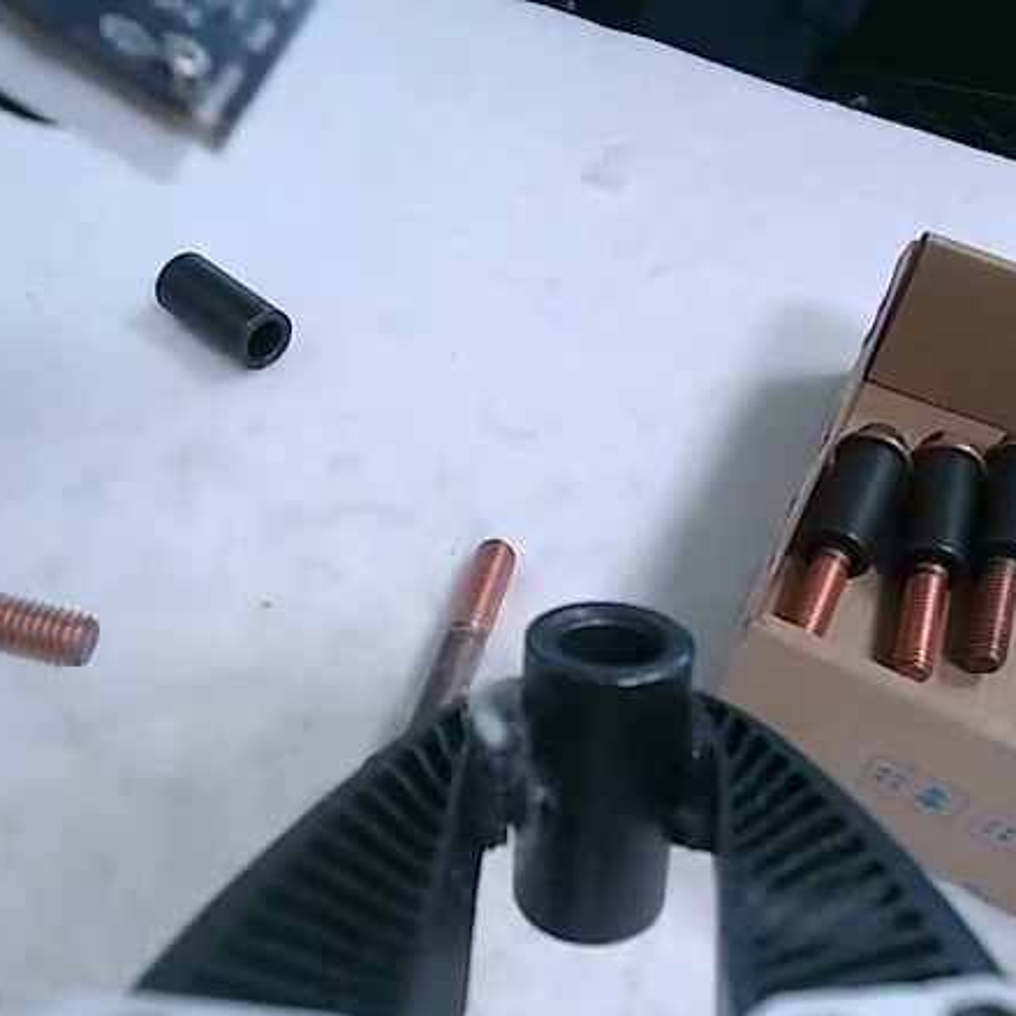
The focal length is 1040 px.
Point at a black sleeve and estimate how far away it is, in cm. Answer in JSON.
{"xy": [600, 790], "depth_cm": 11.9}
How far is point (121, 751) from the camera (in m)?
0.206
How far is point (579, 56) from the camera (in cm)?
38.4
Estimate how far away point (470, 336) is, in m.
0.288
